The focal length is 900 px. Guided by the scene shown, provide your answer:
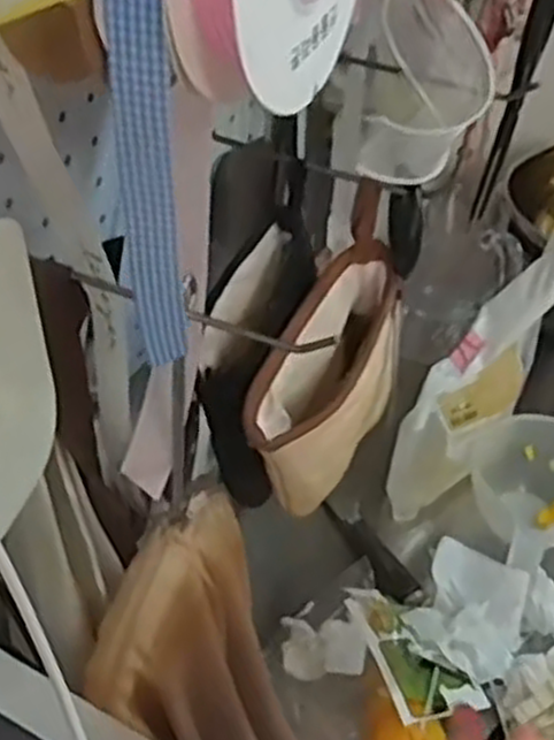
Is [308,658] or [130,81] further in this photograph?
[308,658]

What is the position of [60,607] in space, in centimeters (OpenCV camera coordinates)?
(-12.6, 13.8, 50.4)

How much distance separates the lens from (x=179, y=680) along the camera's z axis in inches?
21.13

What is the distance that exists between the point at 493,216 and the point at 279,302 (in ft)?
1.553

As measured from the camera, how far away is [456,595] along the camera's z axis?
75.0cm

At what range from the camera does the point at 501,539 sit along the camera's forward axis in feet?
2.710

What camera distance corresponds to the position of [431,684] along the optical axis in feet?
2.239

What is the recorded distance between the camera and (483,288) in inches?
38.48

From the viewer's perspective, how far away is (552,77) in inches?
48.18

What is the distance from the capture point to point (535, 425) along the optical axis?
85.4cm

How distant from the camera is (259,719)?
619 millimetres

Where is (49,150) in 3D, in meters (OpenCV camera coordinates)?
(-0.083, -0.079, 0.335)

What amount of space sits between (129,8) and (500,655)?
0.601 meters

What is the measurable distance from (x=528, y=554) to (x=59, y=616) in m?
0.421

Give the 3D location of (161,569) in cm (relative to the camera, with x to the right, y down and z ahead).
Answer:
(-6.5, 11.2, 49.4)

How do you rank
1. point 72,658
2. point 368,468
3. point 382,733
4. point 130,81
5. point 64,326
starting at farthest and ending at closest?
point 368,468, point 382,733, point 72,658, point 64,326, point 130,81

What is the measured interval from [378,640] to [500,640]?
11.5 cm

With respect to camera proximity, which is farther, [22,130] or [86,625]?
[86,625]

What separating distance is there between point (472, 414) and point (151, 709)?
1.415 feet

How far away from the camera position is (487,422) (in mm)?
868

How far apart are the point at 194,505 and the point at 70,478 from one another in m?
0.078

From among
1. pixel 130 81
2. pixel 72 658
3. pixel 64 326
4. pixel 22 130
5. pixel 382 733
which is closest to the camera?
pixel 130 81

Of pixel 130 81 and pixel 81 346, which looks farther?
pixel 81 346
